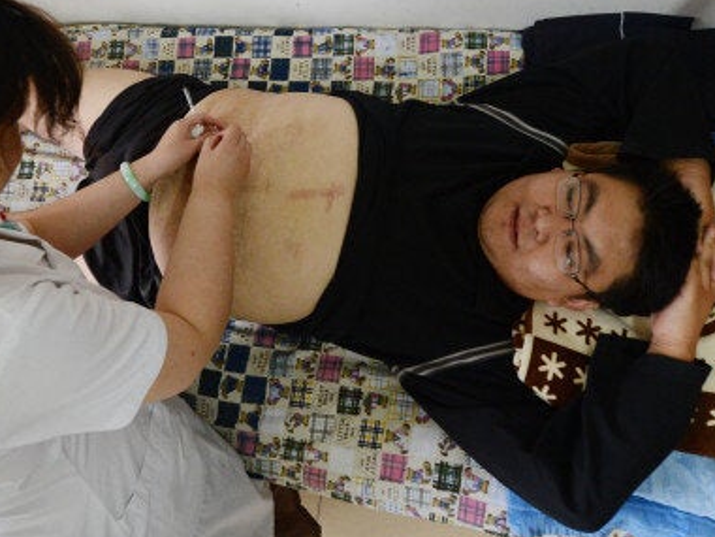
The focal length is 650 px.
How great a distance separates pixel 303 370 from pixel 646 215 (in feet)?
2.49

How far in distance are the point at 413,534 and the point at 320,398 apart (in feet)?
2.02

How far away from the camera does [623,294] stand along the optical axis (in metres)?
1.14

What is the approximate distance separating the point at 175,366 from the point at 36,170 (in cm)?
108

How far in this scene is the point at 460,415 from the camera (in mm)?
1247

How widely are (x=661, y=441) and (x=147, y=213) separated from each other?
101cm

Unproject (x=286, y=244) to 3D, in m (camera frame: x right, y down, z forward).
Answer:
(-0.14, -0.05, 1.25)

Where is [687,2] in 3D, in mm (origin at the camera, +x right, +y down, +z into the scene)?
(677, -549, 1405)

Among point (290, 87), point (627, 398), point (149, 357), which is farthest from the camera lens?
point (290, 87)

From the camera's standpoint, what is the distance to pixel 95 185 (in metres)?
1.16

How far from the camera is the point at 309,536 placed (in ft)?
5.11

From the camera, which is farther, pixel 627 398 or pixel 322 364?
pixel 322 364

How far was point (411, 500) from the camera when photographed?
4.40 ft

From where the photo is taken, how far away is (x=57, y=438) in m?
0.87

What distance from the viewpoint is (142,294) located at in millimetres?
1363

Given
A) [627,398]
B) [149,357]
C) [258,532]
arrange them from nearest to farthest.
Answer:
[149,357] < [627,398] < [258,532]

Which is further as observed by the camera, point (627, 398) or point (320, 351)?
point (320, 351)

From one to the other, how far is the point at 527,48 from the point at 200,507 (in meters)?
1.19

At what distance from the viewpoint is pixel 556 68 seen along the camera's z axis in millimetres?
1363

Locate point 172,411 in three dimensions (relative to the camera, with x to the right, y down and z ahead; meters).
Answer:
(-0.36, 0.27, 1.22)

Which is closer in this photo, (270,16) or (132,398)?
(132,398)

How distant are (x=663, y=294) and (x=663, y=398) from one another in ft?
0.54

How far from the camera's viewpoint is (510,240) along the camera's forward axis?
121 centimetres
